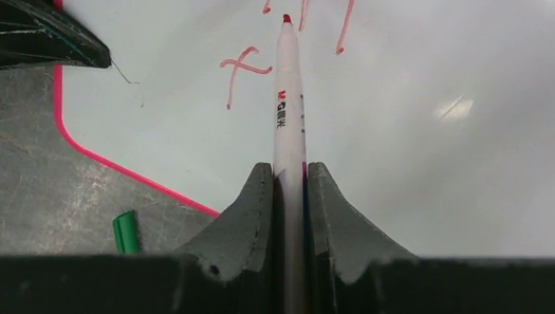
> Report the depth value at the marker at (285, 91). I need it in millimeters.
152mm, roughly.
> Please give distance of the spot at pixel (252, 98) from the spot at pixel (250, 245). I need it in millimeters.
It's about 179mm.
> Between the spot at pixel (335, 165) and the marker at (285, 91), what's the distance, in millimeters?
The distance is about 121mm.
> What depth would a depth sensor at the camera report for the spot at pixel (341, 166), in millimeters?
It's 265mm away.
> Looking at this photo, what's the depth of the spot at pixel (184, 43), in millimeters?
Around 245mm.
